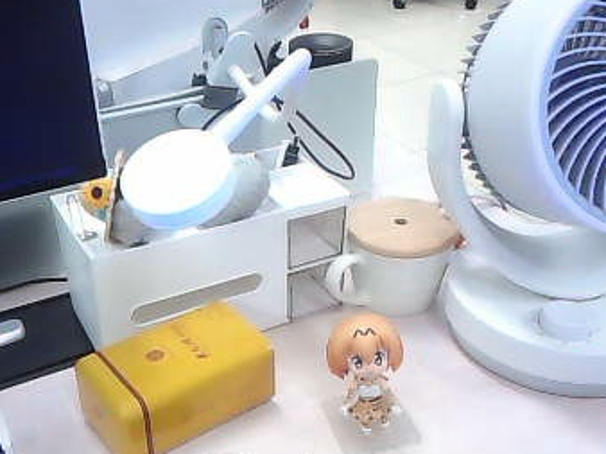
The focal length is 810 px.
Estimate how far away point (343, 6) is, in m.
4.545
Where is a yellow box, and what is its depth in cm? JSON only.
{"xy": [174, 381], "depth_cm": 59.9}
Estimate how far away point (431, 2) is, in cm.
458.7
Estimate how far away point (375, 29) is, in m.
4.163
